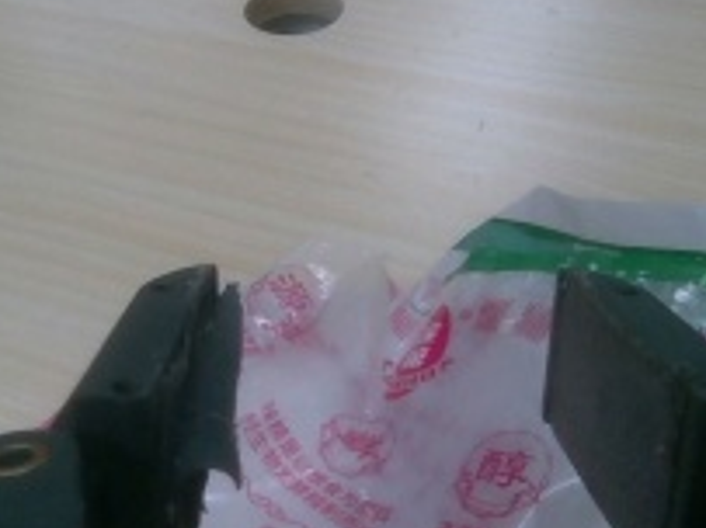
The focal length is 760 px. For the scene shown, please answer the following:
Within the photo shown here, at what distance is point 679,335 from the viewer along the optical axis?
0.274ft

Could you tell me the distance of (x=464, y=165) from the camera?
0.988 feet

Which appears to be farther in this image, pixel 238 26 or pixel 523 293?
pixel 238 26

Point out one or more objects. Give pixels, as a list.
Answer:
- bag (398, 446)

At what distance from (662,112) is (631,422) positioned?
270mm

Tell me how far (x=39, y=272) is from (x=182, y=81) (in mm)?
119

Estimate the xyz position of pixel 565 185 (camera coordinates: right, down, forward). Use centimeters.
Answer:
(8.0, -3.0, 29.2)

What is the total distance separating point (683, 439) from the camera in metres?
0.07

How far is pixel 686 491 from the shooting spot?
72 mm

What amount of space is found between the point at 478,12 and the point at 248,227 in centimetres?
17.6

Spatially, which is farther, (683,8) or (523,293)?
(683,8)

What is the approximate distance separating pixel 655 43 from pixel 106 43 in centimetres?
26.0

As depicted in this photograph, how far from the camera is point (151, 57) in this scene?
35.5 centimetres

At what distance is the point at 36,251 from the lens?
27.4 cm

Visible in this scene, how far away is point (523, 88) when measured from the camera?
333 millimetres

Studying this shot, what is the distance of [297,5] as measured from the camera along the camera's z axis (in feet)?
1.27

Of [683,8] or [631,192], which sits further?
[683,8]

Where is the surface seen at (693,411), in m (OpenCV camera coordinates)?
(0.031, 0.014, 0.071)
